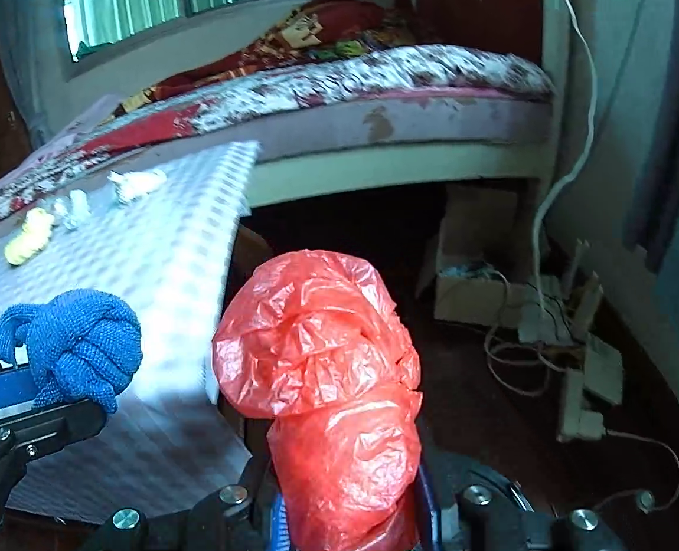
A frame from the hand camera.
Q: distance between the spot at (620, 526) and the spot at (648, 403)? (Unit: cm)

27.9 centimetres

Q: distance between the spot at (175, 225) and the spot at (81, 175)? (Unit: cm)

53.0 centimetres

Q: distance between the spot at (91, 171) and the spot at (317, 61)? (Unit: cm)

97.2 centimetres

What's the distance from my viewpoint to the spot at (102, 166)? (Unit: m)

0.638 metres

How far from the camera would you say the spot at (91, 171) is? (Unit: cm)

63.8 centimetres

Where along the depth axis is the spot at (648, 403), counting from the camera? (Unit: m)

0.510 metres

